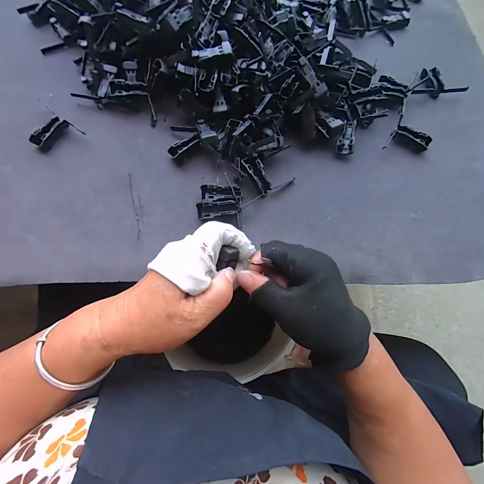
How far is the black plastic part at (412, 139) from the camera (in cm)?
35.6
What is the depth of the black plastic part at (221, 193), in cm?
31.3
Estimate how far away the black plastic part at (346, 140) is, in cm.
34.3
